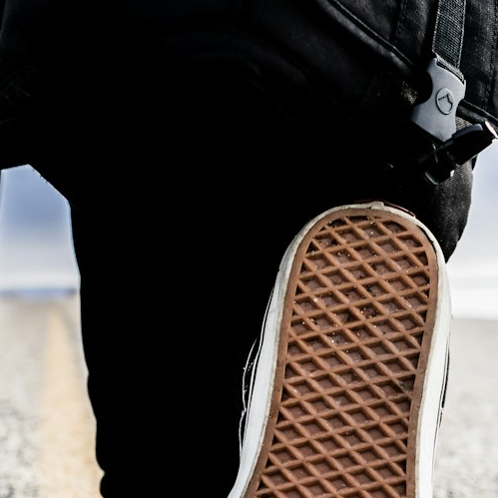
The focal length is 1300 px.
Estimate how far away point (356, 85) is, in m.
0.72
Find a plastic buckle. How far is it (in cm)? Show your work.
Position in the image: (445, 124)
Opposite edges: (440, 56), (448, 178)
Apparent size = sqrt((448 - 440)^2 + (178 - 56)^2) = 122 px
Physical size ≈ 7.0 cm
Distance from the camera = focal length * physical size / apparent size = 1300 * 7.0 / 122 = 74.6 cm
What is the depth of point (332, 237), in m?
0.74
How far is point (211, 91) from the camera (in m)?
0.72
